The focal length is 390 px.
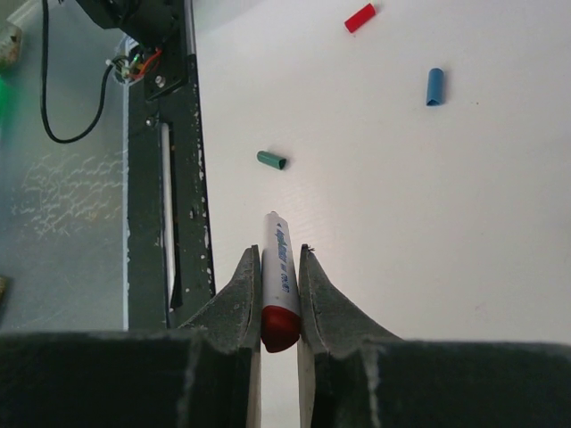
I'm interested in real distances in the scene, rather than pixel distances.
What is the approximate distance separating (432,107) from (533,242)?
0.14m

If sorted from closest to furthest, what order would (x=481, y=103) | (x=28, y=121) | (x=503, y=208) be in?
1. (x=503, y=208)
2. (x=481, y=103)
3. (x=28, y=121)

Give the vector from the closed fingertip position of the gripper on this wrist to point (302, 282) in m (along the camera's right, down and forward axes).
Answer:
(0.005, 0.003, -0.039)

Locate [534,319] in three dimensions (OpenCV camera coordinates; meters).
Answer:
(0.168, 0.071, 0.256)

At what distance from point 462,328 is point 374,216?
0.11 m

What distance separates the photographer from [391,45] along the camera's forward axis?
0.36m

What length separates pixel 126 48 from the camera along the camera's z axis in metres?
0.57

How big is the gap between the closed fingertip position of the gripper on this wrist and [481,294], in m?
0.19

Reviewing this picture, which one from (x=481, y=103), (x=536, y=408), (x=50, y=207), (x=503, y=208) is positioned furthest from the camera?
(x=50, y=207)

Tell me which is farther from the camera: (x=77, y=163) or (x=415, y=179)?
(x=77, y=163)

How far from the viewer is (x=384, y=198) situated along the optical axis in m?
0.33

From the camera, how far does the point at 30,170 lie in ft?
2.04

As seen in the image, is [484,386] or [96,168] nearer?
[484,386]

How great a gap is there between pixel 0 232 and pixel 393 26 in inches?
25.95

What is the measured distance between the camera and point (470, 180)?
297mm

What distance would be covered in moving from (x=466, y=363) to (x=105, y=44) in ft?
2.31

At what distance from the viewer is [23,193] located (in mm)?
619

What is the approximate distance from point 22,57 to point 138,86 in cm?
40.3

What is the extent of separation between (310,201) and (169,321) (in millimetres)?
198

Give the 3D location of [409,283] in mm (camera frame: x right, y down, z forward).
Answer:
(97, 54, 301)

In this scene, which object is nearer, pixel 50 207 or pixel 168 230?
pixel 168 230

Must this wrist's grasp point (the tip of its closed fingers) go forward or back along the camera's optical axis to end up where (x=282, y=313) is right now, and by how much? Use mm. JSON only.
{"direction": "back", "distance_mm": 45}

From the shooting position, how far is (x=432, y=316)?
0.29 metres

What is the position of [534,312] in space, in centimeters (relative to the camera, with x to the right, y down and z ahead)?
(16.9, 6.7, 25.7)

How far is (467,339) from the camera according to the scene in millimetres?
272

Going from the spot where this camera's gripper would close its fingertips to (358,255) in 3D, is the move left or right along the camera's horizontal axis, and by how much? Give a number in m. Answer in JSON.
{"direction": "right", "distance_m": 0.062}

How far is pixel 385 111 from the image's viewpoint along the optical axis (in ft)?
1.14
